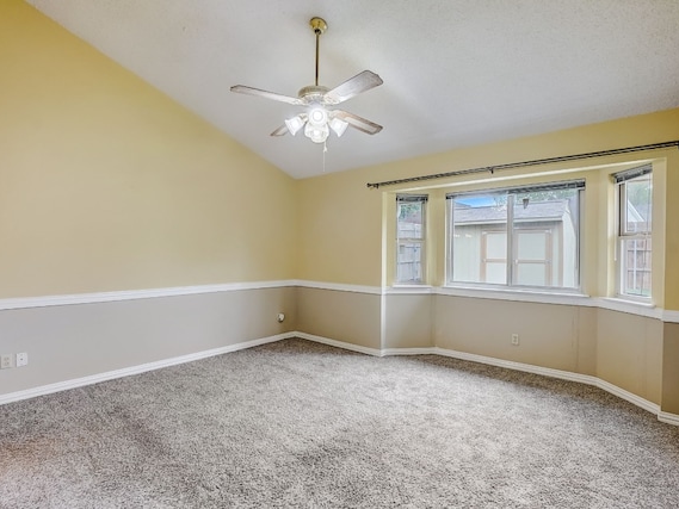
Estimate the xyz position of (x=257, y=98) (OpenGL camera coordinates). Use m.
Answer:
(-0.83, 1.57, -3.78)

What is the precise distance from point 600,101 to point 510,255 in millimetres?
1781

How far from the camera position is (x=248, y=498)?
6.31ft

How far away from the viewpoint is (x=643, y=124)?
9.52 ft

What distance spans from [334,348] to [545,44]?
12.7ft

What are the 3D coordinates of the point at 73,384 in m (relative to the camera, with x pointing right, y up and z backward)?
(-2.44, -1.19, -3.50)

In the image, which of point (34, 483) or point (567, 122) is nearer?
point (34, 483)

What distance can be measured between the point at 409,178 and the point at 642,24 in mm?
2393

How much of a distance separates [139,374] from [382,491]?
9.63 ft

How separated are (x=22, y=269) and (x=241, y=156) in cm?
252

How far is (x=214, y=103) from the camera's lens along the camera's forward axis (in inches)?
159

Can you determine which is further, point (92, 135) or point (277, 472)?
point (92, 135)

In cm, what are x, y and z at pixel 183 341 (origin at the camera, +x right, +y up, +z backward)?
(-177, -99, -428)

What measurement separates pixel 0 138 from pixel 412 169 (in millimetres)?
3797

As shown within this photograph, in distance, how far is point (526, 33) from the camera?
2456mm

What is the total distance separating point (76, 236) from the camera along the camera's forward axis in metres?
3.51

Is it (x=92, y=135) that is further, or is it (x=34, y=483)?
(x=92, y=135)

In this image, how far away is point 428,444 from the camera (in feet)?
8.01

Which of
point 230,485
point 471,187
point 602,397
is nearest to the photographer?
point 230,485

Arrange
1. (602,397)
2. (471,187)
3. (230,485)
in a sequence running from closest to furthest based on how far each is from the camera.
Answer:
(230,485)
(602,397)
(471,187)

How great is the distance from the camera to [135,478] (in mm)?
2107

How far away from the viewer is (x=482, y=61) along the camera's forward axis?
275 cm

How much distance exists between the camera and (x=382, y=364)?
4205 mm
